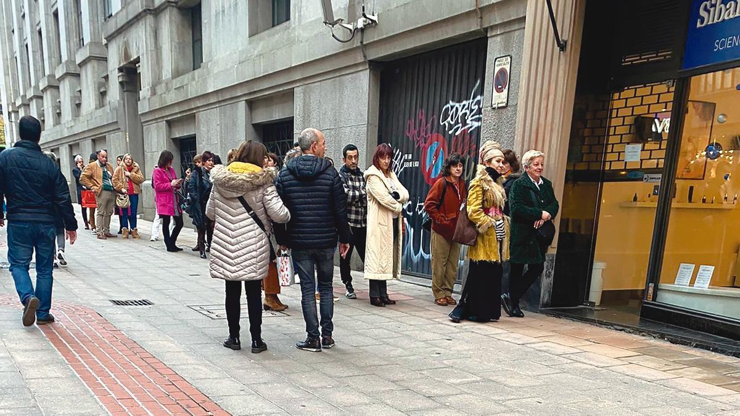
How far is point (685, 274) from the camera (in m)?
5.473
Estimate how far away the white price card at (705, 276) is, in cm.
539.1
